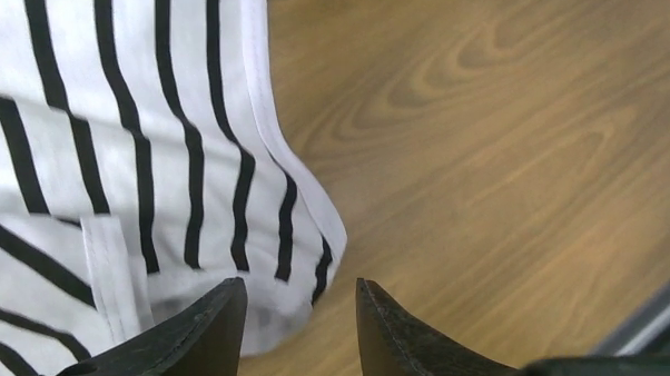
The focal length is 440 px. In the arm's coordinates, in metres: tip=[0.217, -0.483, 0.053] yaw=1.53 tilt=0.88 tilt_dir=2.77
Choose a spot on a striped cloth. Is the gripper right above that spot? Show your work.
Striped cloth: at (131, 178)
Spot straight below the gripper: (277, 276)
Error right in the picture ≈ -0.054 m
Error up in the picture ≈ 0.039 m
Picture right, in the arm's axes = (cos(yaw), sin(yaw)) = (cos(1.53), sin(1.53)) = (0.041, 0.999)
Picture up, in the arm's axes = (-sin(yaw), cos(yaw)) = (-0.999, 0.041)
Move = error right × picture right + error up × picture up = -0.054 × (0.041, 0.999) + 0.039 × (-0.999, 0.041) = (-0.041, -0.052) m
Goal = tip + move = (0.217, -0.483) + (-0.041, -0.052) = (0.176, -0.535) m
Distance to move = √((-0.041)² + (-0.052)²) = 0.066 m
Lined up (within 0.02 m)? 0.066 ≥ 0.02, so no
